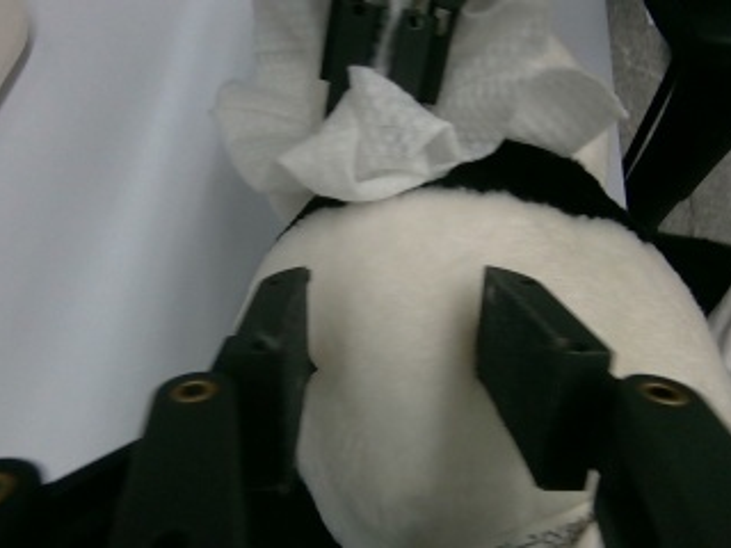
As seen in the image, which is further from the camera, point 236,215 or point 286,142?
point 236,215

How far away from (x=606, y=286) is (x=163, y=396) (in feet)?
0.279

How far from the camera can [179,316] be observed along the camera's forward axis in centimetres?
23.6

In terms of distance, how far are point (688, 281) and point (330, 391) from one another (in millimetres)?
355

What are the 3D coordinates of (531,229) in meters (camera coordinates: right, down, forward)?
(0.036, -0.010, 0.109)

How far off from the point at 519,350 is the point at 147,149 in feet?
0.806

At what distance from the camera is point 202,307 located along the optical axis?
0.238 meters

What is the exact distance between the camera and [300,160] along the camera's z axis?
0.411ft

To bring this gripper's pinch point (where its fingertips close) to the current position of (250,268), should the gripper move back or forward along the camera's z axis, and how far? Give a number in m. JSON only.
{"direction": "forward", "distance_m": 0.132}

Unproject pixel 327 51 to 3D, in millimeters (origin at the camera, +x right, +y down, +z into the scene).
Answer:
(-10, -61, 135)

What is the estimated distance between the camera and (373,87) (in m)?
0.123

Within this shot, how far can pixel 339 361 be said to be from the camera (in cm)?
10.8

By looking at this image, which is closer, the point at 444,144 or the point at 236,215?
the point at 444,144

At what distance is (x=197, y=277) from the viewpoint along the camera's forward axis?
0.796 ft

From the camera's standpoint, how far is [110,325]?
0.232m

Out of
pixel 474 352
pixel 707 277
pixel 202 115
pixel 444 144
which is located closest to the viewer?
pixel 474 352

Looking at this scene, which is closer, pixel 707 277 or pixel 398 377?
pixel 398 377

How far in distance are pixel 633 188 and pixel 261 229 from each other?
0.390 meters

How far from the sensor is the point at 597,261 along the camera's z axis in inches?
4.13

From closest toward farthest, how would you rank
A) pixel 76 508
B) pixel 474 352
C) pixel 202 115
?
pixel 76 508 < pixel 474 352 < pixel 202 115

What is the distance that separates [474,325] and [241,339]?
0.048m

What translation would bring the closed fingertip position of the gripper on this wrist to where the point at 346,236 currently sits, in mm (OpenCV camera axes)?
(-12, -17, 15)

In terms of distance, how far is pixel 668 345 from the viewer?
0.097 m

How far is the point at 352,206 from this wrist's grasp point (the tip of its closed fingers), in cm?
3.3

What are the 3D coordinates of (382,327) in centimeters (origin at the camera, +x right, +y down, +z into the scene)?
(0.4, 1.2, 11.6)

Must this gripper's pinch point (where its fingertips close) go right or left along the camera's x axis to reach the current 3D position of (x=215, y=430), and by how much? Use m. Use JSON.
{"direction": "left", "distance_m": 0.024}

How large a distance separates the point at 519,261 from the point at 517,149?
0.151ft
